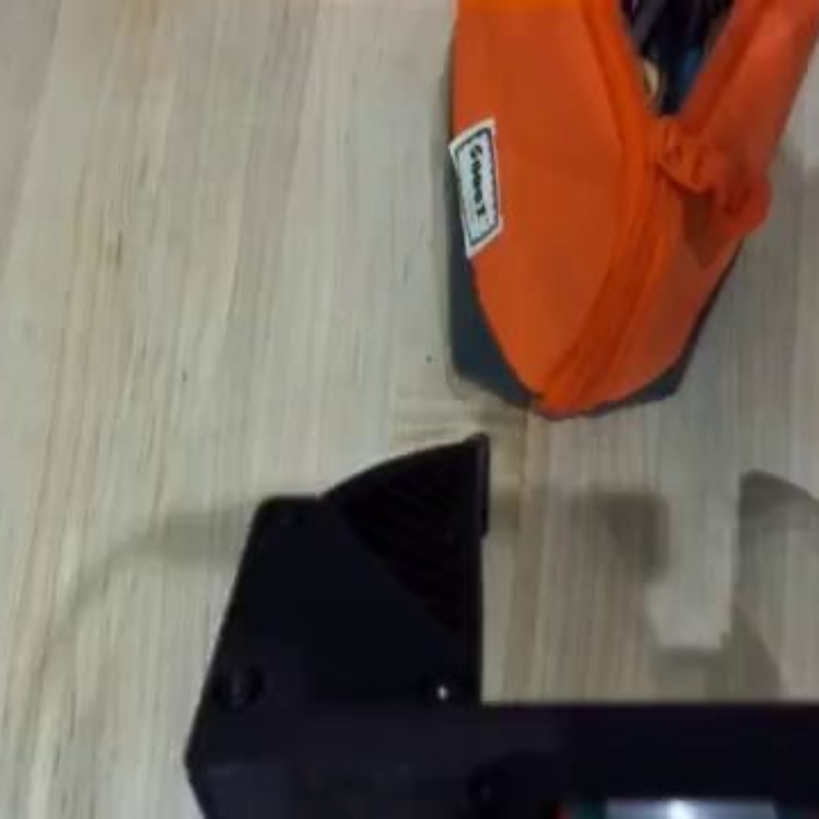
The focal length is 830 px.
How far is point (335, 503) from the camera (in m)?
0.16
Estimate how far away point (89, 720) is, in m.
0.26
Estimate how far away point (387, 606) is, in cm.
14.1
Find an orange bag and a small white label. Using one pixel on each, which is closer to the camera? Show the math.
Orange bag: pixel (613, 194), depth ~ 20.6 cm
Small white label: pixel (476, 146), depth ~ 25.0 cm
Compare the depths: 20.6 < 25.0
Answer: orange bag
